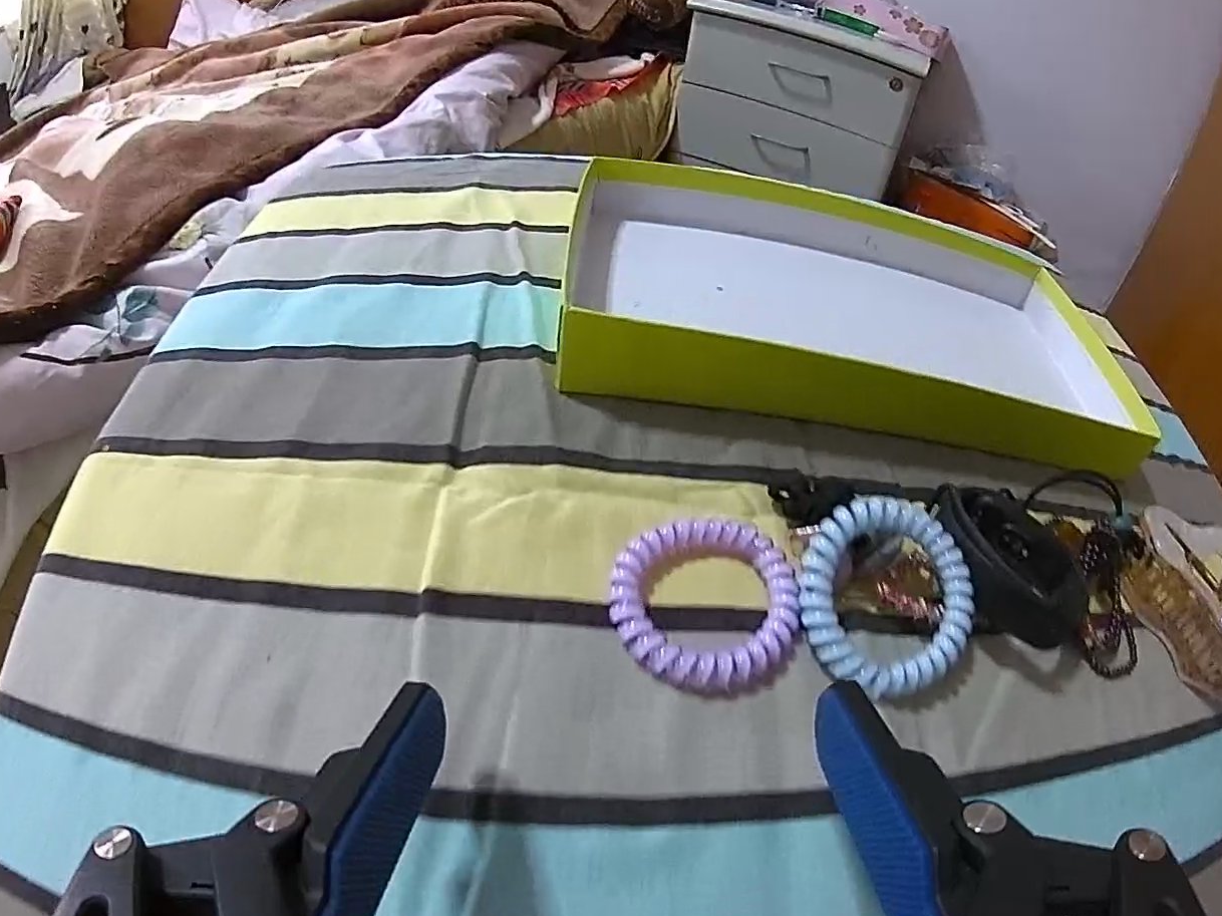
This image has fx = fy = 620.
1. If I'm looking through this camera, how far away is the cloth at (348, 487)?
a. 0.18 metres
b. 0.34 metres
a.
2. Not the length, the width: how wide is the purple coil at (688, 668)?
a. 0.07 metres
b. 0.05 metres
b.
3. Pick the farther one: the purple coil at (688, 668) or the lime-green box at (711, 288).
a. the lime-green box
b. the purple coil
a.
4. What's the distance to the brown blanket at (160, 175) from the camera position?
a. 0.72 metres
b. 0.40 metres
b.
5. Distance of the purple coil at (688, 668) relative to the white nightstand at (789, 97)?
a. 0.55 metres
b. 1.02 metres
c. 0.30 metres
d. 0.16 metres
b.
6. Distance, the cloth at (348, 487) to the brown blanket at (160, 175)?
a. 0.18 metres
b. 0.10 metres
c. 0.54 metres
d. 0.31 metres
c.
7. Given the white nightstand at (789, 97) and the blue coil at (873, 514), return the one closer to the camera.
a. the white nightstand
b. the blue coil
b.
